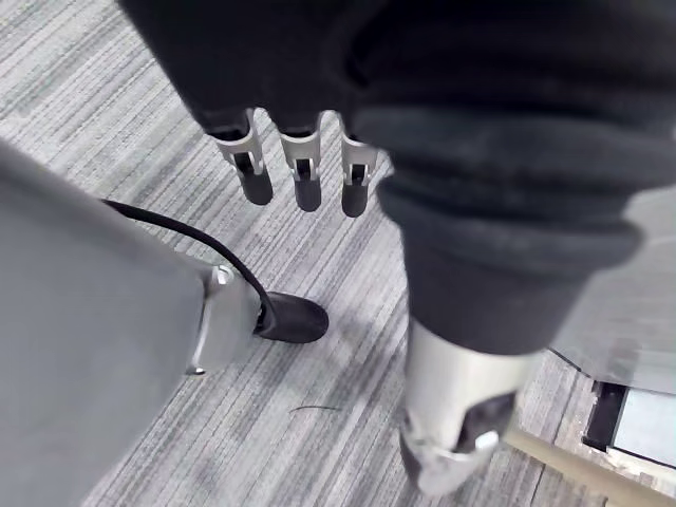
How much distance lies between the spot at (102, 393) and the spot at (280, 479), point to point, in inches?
16.9

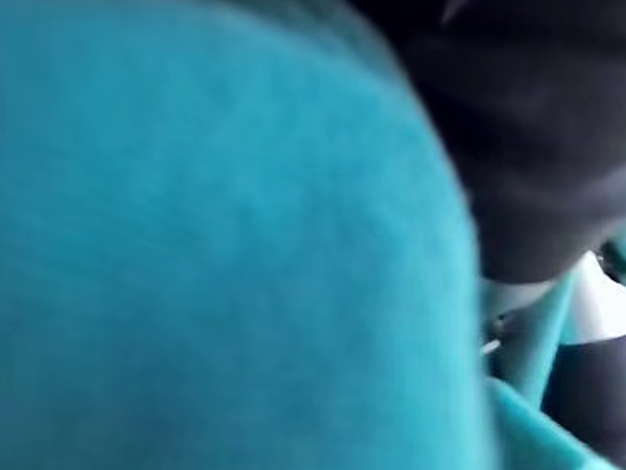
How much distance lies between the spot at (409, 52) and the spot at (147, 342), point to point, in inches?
2.5

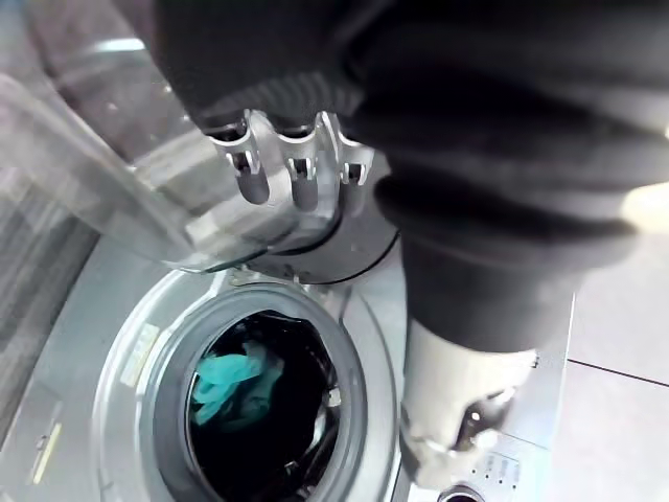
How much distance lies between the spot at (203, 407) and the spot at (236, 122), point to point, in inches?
20.2

